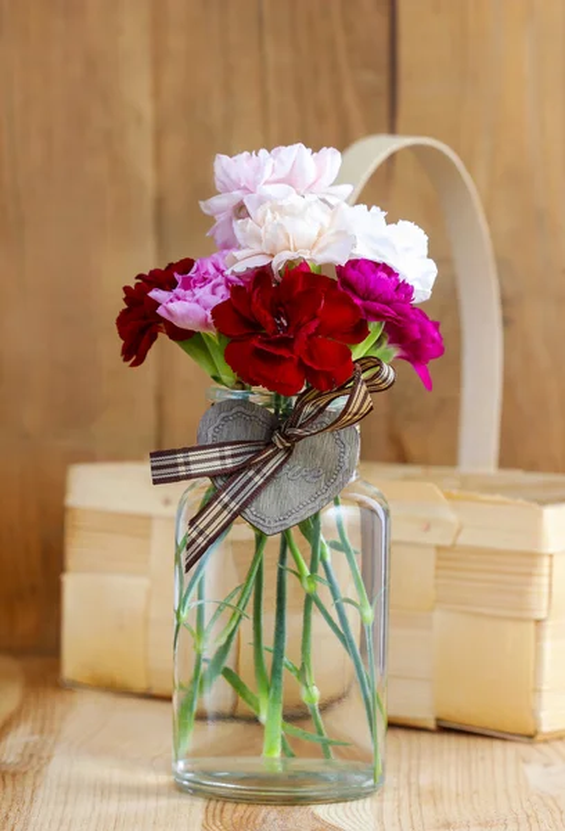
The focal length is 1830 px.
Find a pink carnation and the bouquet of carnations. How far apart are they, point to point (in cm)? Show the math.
Pink carnation: pixel (270, 182), depth ≈ 64.2 cm
Bouquet of carnations: pixel (284, 471), depth ≈ 64.3 cm
Gap across the image ≈ 10.1 cm
Depth gap = 64.3 - 64.2 = 0.1 cm
Total distance = √(gap across the image² + depth gap²) = √(10.1² + 0.1²) = 10.1 cm
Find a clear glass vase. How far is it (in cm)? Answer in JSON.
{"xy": [284, 653], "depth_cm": 65.3}
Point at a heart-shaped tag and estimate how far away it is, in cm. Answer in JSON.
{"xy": [297, 475], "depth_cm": 64.3}
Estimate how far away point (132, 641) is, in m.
0.806
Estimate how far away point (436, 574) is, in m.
0.753
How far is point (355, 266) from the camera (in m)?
0.624
